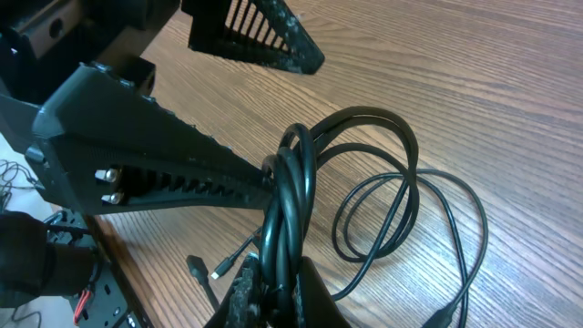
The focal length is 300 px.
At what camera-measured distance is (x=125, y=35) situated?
4.61 inches

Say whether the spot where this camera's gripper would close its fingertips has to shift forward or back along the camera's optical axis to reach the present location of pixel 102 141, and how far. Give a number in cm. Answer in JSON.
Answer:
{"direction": "back", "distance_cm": 2.4}

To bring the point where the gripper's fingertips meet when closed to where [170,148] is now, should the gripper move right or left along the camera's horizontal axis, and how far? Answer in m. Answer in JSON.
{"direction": "left", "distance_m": 0.034}

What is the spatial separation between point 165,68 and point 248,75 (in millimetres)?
203

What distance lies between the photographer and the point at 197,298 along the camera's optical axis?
14.25 inches

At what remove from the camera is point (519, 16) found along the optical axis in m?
0.361

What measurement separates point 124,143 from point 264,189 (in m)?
0.052

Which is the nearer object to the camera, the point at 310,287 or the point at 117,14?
the point at 310,287

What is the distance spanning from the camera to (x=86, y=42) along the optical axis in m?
0.101

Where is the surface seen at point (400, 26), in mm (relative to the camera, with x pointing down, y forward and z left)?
(-193, 419, -159)

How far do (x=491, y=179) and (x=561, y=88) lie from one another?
4.97 inches

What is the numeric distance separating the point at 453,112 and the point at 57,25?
36.5 centimetres

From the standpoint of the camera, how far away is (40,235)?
0.329 meters

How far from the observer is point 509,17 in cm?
36.6

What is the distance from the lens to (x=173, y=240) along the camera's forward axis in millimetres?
409

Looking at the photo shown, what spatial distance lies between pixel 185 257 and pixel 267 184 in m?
0.329

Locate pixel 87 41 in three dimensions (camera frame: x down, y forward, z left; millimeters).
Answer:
(-42, 102, 70)

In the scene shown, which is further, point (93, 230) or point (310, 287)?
point (93, 230)

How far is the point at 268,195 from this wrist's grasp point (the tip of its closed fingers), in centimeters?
3.2

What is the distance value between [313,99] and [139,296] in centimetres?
35.8

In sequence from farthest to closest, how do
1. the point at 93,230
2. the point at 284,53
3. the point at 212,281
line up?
the point at 93,230 → the point at 212,281 → the point at 284,53

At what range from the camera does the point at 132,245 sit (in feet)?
1.414

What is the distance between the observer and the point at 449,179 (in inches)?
12.30

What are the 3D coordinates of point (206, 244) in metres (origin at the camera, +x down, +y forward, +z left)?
(0.108, 0.388, 0.109)

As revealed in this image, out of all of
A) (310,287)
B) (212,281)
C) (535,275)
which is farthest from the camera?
(212,281)

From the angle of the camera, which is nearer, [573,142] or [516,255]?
[516,255]

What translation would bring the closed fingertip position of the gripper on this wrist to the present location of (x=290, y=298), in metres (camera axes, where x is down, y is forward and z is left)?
(0.002, -0.014, -0.001)
